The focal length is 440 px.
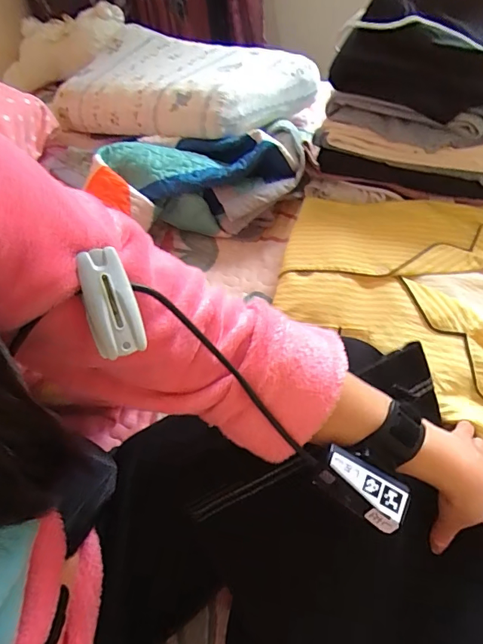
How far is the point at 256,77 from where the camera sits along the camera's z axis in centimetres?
73.2

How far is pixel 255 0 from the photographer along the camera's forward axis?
1.051m

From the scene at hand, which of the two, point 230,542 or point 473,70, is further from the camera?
point 473,70

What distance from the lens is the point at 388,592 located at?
403 millimetres

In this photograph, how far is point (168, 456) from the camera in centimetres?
45.2

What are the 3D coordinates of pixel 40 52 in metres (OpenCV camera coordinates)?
(-0.436, -0.584, 0.963)

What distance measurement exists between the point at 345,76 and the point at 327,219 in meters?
0.183

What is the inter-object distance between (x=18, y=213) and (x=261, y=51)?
2.319 feet

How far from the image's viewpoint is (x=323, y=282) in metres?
0.564

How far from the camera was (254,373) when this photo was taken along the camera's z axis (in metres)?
0.315

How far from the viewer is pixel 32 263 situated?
217mm

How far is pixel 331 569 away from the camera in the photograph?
16.17 inches

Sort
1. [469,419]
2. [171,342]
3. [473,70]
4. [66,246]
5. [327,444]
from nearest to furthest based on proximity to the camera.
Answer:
[66,246] < [171,342] < [327,444] < [469,419] < [473,70]

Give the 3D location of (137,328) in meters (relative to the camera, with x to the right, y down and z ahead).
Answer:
(-0.056, 0.004, 0.239)

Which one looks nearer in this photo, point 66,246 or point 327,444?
point 66,246

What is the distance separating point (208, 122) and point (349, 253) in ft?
0.992

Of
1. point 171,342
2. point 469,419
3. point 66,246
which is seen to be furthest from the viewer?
point 469,419

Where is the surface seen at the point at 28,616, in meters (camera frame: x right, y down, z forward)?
(-0.141, 0.195, 0.294)

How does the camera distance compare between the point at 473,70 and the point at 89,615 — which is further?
the point at 473,70

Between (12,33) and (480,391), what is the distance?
114.0 cm

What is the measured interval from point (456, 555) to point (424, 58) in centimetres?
54.1

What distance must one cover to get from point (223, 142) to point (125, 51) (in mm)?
356

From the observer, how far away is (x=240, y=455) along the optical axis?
16.59 inches
